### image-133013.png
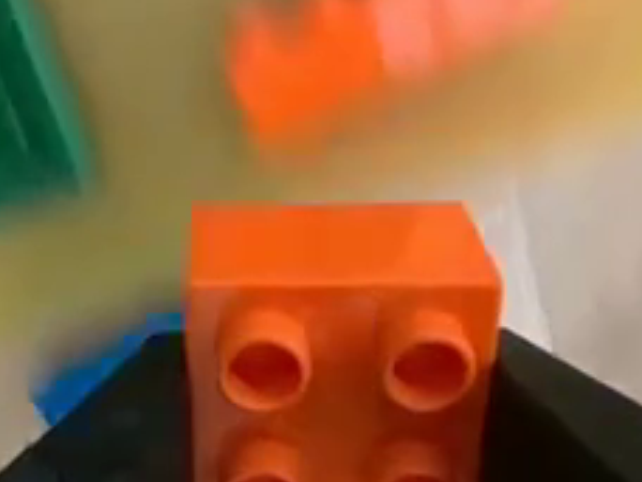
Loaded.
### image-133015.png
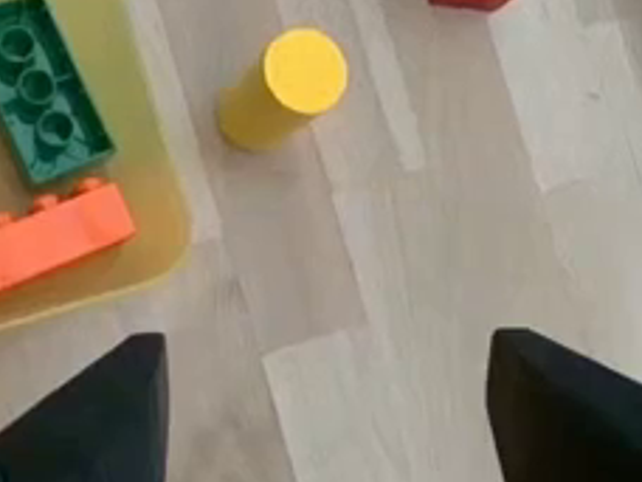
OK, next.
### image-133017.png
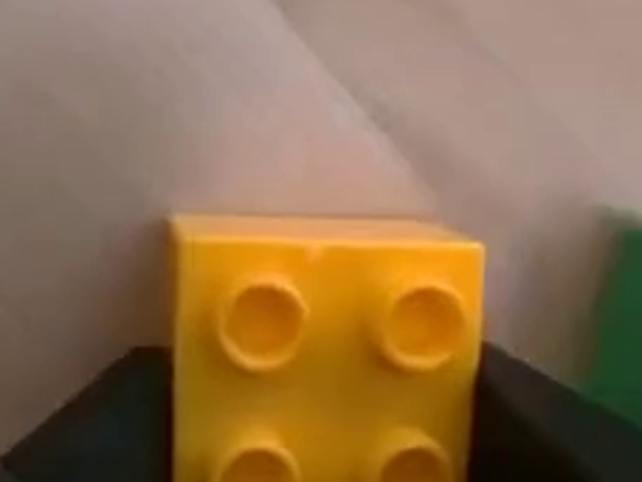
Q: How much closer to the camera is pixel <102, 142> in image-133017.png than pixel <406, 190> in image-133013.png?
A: 11 centimetres
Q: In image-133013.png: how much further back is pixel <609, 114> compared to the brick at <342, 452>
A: ~11 centimetres
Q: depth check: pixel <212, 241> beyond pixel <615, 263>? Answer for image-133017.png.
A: no
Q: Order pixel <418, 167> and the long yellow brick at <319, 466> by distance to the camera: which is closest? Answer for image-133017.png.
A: the long yellow brick at <319, 466>
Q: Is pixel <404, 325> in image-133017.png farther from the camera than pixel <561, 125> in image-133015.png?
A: no
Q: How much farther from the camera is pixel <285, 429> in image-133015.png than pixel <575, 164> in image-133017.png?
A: 23 centimetres
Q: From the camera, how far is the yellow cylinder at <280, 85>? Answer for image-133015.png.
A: ~30 centimetres
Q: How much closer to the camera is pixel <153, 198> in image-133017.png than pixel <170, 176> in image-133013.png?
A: 10 centimetres
